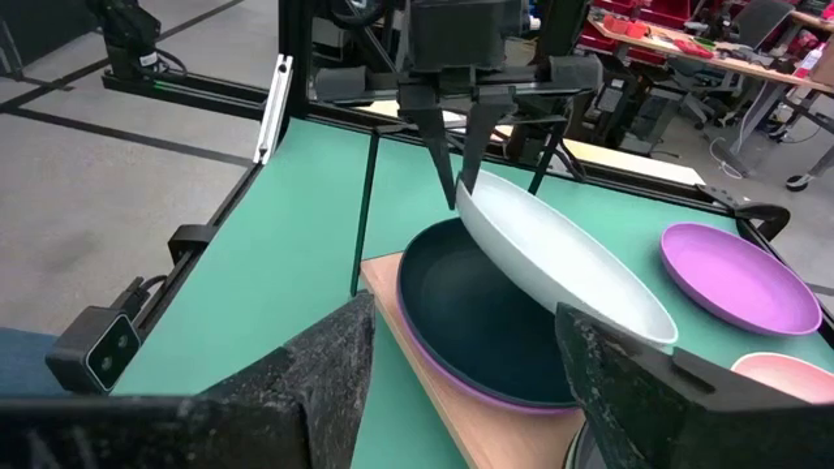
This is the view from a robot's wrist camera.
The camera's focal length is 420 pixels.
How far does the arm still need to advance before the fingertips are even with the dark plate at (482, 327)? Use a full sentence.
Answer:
Along the tool axis, the dark plate at (482, 327) sits beyond the tool tip by 19.1 centimetres.
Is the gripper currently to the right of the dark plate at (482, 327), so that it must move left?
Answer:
No.
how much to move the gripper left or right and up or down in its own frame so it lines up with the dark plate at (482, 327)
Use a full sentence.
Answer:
The gripper should go 3.9 centimetres to the right and 12.9 centimetres down.
